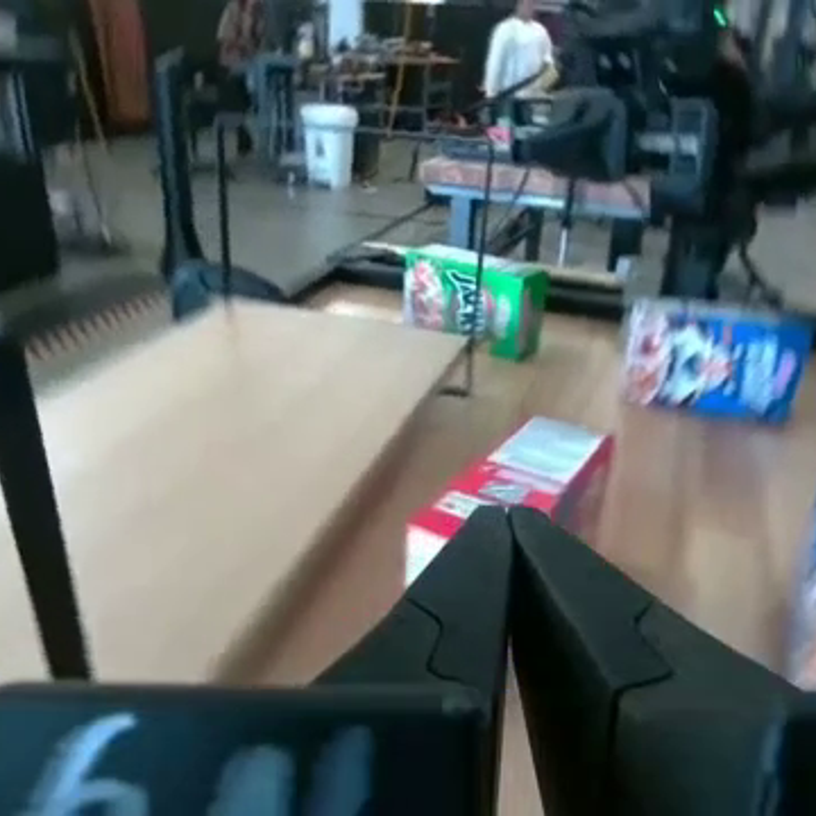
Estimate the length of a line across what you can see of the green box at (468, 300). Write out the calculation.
Actual span ≈ 12.6 cm
Edge pixels: (404, 287), (542, 315)
Span in pixels = √((542 − 404)² + (315 − 287)²) = 141 px
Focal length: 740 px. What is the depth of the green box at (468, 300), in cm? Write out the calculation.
Distance from the camera = focal length × actual span ÷ span in pixels = 740 × 12.6 ÷ 141 = 66.1 cm
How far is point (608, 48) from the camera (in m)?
0.544
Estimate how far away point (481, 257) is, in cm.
61.3
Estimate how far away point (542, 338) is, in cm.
66.6
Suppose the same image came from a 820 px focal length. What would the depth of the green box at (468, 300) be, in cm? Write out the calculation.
Distance from the camera = focal length × actual span ÷ span in pixels = 820 × 12.6 ÷ 141 = 73.3 cm
